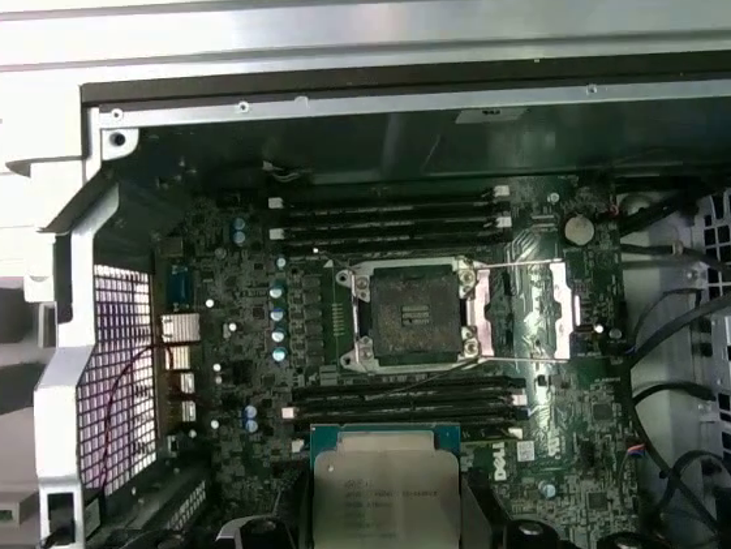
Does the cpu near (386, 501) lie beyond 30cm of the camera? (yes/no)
no

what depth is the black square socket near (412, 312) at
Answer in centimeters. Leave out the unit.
35

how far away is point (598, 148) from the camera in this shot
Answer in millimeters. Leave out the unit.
296

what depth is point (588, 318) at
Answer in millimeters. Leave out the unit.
352

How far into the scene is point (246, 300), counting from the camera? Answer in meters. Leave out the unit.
0.35

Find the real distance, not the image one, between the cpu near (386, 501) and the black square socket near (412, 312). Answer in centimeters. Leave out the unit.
20

